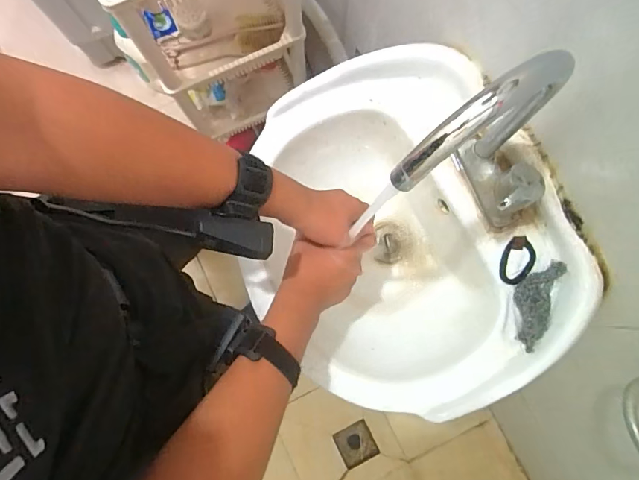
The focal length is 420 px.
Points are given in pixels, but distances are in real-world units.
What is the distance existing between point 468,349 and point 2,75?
0.534 meters

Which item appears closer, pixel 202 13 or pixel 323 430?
pixel 202 13

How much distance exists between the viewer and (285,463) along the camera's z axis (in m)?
1.169

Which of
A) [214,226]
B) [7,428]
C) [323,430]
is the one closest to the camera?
[7,428]

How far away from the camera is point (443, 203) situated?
57.3 centimetres

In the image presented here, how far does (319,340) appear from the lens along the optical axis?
547 mm

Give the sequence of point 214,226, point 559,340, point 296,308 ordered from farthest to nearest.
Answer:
1. point 559,340
2. point 296,308
3. point 214,226

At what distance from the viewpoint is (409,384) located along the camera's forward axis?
52.2 centimetres

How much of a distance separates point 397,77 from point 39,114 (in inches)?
17.76

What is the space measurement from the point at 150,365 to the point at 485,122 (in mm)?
331

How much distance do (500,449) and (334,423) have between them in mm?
463

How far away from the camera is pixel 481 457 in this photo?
116.6 centimetres

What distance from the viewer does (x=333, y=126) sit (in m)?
0.587

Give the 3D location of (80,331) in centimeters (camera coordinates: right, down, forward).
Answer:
(-16.3, 6.2, 28.5)

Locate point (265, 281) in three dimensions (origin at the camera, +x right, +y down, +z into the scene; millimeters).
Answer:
(-70, 54, 543)

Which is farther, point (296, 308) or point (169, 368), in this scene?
point (296, 308)

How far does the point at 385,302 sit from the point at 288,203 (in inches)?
11.27

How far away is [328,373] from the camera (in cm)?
52.7

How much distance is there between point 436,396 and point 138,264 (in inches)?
14.80

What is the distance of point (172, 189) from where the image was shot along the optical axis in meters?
0.338

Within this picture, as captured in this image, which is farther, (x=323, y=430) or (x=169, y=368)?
(x=323, y=430)

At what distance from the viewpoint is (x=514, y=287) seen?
532 millimetres

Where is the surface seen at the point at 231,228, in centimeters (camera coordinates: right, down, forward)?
(-7.9, -1.0, 37.4)
